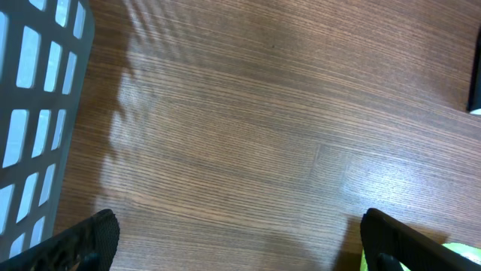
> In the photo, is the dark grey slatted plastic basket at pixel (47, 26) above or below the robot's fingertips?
Above.
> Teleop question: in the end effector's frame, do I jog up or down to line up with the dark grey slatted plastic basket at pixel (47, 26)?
Up.
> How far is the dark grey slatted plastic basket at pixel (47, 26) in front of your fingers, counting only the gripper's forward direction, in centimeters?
7.9 cm forward.
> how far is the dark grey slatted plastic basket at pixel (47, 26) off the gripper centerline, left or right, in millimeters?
110 mm to the left.
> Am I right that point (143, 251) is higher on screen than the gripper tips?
No.
